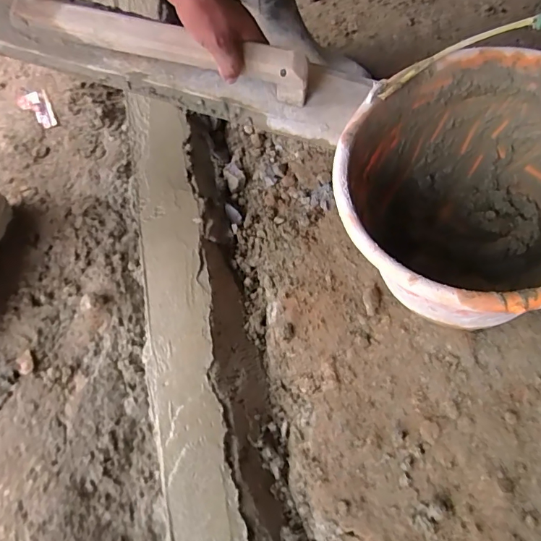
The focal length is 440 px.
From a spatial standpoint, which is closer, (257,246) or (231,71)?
(231,71)

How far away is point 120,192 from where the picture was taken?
762mm

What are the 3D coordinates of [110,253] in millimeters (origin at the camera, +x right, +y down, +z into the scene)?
(-246, -31, 712)

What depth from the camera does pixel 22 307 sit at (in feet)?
2.203

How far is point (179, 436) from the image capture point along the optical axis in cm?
51.8

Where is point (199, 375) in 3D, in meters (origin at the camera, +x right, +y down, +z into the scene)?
(-0.081, 0.121, 0.543)

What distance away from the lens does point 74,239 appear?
0.723m

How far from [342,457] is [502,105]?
451 millimetres

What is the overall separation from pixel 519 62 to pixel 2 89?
0.902m

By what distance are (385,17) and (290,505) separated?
0.817 metres

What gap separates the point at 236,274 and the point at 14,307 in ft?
1.042

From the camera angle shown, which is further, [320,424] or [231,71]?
[320,424]

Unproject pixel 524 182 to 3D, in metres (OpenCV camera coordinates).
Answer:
(0.333, -0.116, 0.529)

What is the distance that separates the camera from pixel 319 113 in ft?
1.781

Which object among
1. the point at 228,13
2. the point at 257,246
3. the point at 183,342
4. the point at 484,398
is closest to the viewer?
the point at 228,13

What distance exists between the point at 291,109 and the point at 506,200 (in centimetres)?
31.6

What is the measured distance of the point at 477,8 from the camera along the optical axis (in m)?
0.747

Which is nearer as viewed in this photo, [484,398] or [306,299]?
[484,398]

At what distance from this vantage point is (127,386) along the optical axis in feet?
2.115

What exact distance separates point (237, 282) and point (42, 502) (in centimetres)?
34.5

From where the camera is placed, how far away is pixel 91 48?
1.676 feet

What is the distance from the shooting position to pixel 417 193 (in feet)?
1.880

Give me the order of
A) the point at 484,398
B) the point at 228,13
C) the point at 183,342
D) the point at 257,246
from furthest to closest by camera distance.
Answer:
1. the point at 257,246
2. the point at 183,342
3. the point at 484,398
4. the point at 228,13
